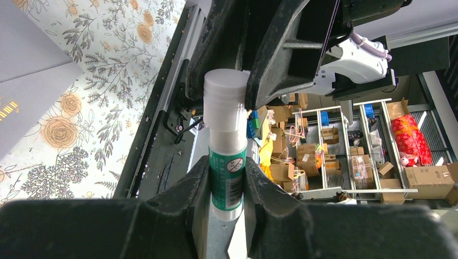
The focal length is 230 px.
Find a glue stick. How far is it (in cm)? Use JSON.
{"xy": [224, 82], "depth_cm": 8.9}
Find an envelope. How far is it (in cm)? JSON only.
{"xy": [40, 72], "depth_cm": 27.6}
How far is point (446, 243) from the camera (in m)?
0.030
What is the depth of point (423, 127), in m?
3.679
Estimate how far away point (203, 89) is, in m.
0.098
